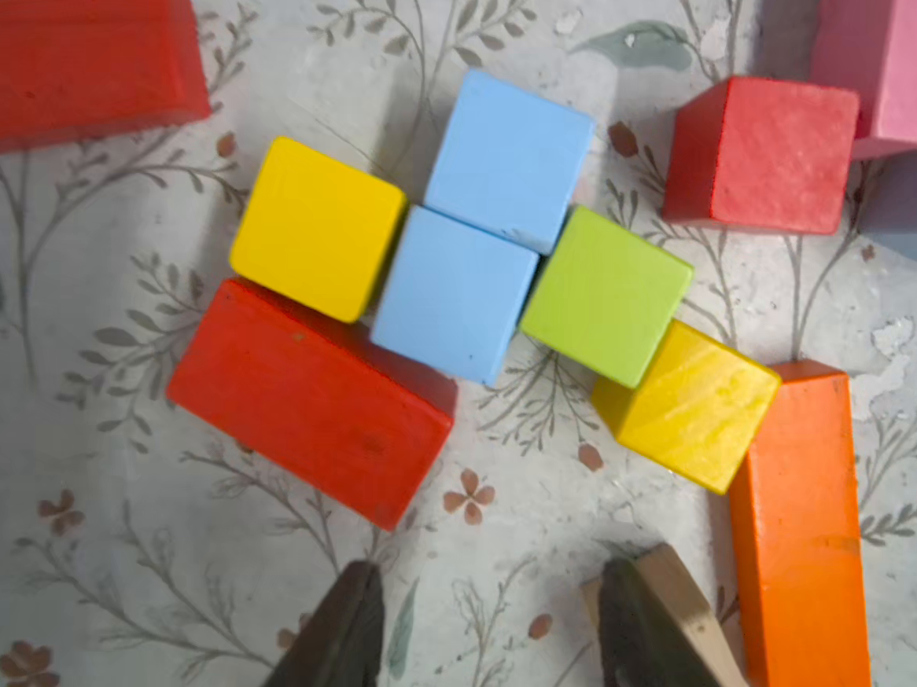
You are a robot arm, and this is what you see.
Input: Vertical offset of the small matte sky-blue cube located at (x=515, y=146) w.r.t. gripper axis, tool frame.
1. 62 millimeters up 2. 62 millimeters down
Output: 1
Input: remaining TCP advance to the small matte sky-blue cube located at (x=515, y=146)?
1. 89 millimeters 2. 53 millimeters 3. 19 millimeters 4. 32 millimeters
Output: 2
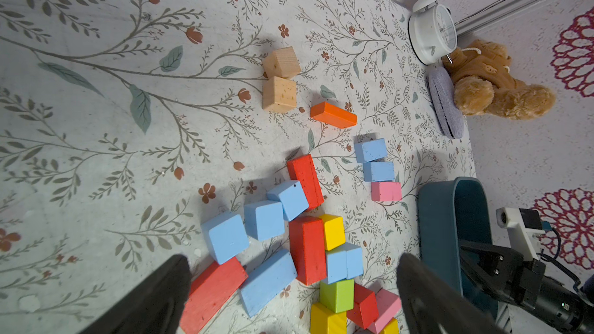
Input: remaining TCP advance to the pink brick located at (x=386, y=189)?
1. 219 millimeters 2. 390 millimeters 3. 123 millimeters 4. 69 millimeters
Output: 1
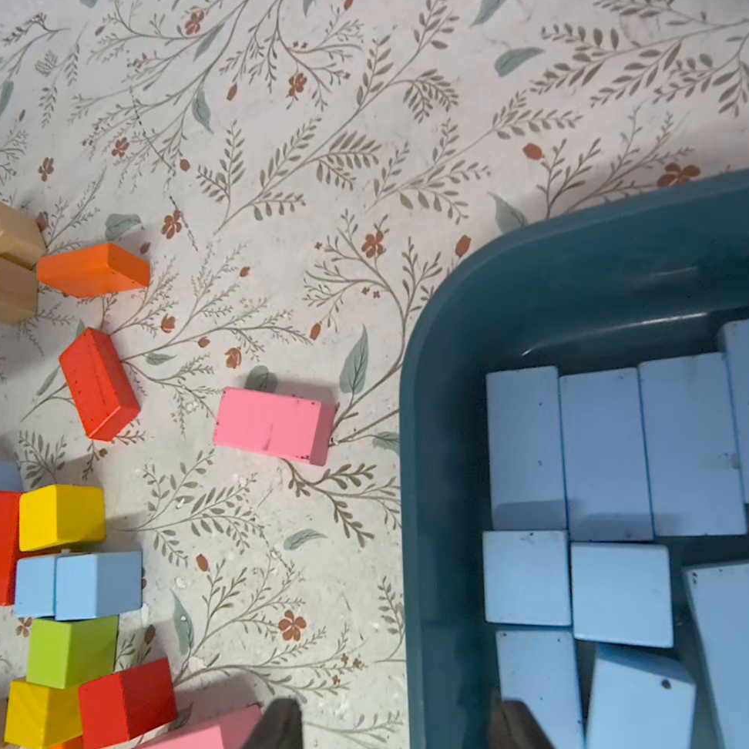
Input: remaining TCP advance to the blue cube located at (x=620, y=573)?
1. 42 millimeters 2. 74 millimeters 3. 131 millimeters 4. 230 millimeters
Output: 2
